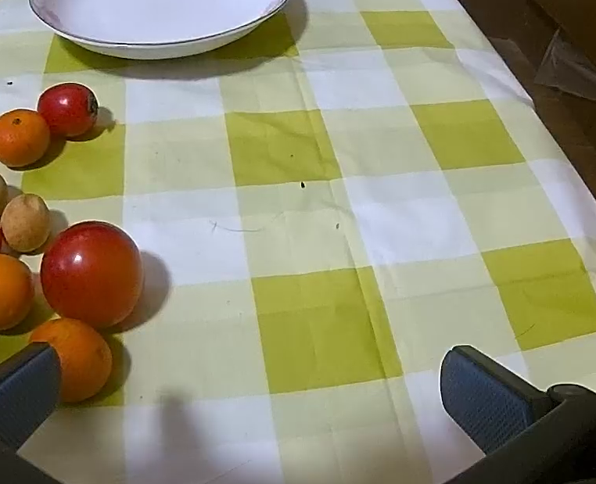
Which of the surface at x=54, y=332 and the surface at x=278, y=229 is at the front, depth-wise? The surface at x=54, y=332
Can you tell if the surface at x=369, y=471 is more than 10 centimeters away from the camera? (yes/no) Yes
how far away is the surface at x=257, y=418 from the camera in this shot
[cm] 21 centimeters
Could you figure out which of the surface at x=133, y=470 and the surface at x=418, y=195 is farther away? The surface at x=418, y=195
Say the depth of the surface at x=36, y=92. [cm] 32 centimeters
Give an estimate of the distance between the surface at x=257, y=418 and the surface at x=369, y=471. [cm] 5 centimeters
